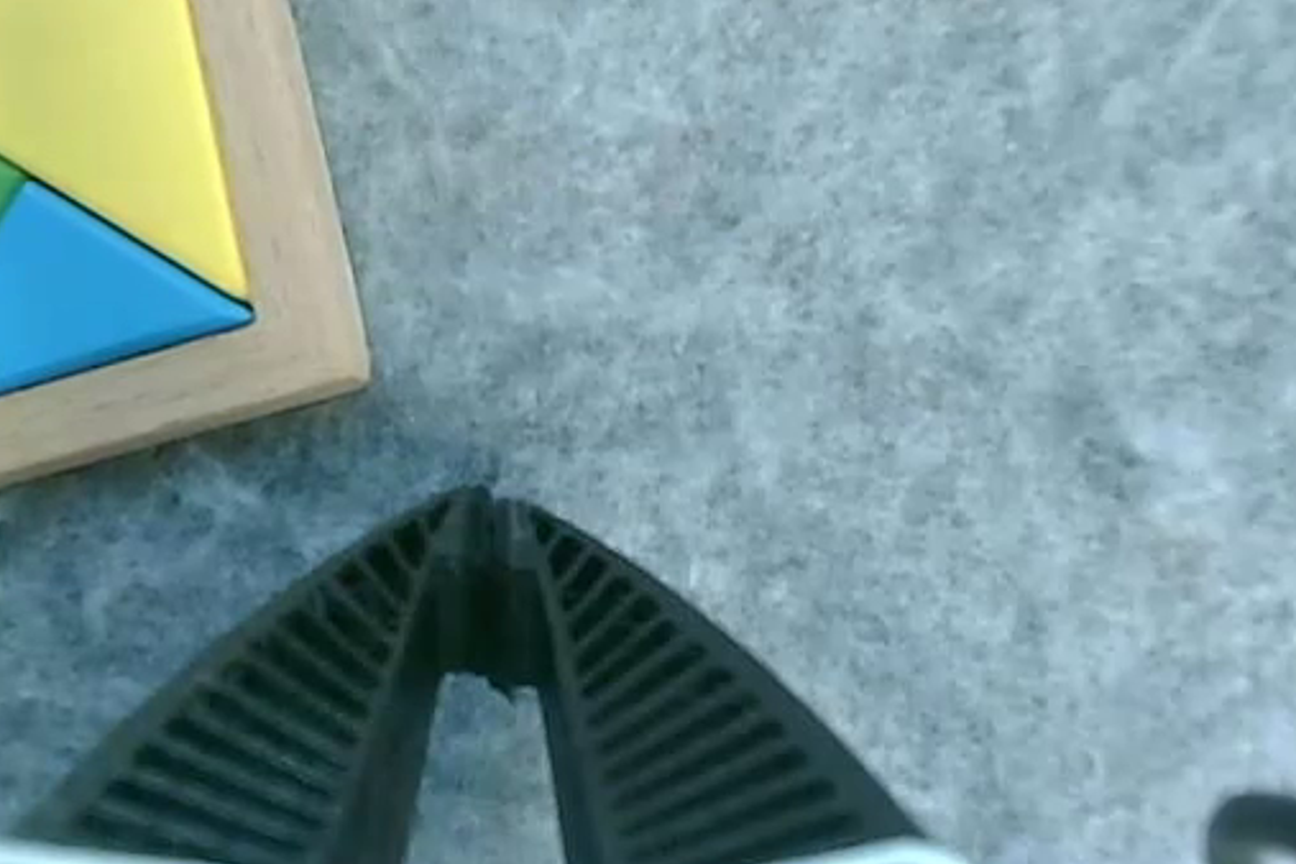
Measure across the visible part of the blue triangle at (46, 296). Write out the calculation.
Physical size ≈ 2.3 cm
Edges: (17, 194), (68, 373)
Size in the image = √((68 − 17)² + (373 − 194)²) = 186 px
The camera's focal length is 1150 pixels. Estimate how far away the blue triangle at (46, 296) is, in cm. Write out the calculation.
Distance = focal length × physical size / size in the image = 1150 × 2.3 / 186 = 14.2 cm
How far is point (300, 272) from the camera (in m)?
0.134
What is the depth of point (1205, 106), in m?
0.130
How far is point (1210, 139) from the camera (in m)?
0.129
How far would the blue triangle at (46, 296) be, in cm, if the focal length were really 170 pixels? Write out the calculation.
Distance = focal length × physical size / size in the image = 170 × 2.3 / 186 = 2.1 cm
